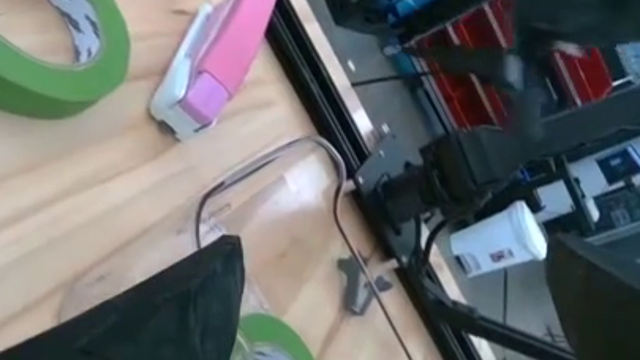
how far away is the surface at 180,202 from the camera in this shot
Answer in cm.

36.4 cm

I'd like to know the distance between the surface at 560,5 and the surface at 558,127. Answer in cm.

27.2 cm

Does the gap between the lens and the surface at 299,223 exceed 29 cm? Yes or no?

yes

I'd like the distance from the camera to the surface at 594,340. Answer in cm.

8.6 cm

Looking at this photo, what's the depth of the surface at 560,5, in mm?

287 mm

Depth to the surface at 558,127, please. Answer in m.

0.530 m

